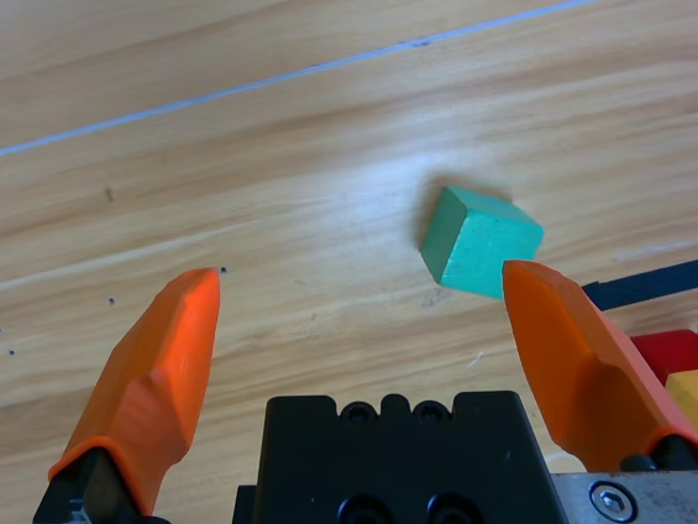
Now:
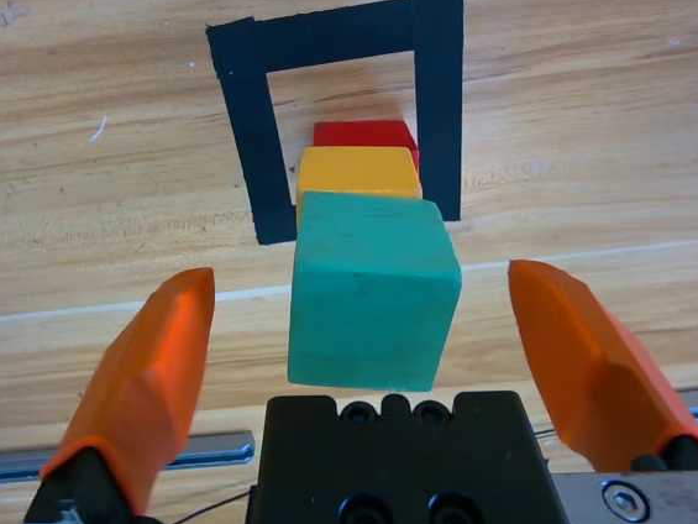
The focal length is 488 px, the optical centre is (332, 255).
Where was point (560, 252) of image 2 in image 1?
out of view
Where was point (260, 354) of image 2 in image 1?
hidden
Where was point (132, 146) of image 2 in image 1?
[496, 367]
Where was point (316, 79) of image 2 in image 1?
[633, 311]
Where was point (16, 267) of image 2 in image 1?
hidden
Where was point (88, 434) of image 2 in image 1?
on the gripper
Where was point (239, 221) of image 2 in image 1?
hidden
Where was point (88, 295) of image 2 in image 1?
hidden
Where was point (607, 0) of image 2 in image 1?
out of view
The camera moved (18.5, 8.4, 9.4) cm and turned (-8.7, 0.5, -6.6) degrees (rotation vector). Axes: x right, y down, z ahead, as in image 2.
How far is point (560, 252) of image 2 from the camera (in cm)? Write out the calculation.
Match in image 1: out of view, so can't triangulate
Estimated depth ~ 25.1 cm
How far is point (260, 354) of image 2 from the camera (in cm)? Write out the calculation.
Match in image 1: hidden, so can't triangulate
Estimated depth ~ 28.8 cm
